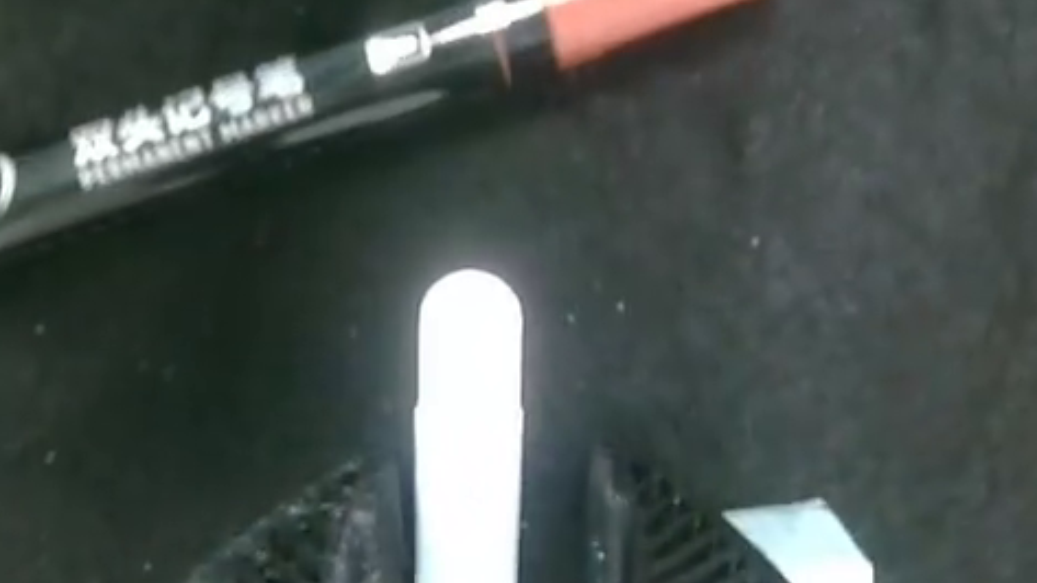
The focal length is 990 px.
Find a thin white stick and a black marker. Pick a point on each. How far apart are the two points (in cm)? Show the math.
Thin white stick: pixel (468, 408), depth ~ 11.5 cm
Black marker: pixel (332, 90), depth ~ 10.0 cm
Gap across the image ~ 3.5 cm
Depth gap = 11.5 - 10.0 = 1.5 cm
Total distance = sqrt(gap across the image**2 + depth gap**2) = sqrt(3.5**2 + 1.5**2) = 3.8 cm
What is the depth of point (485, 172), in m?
0.111
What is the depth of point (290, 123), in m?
0.101
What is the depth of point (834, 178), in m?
0.112
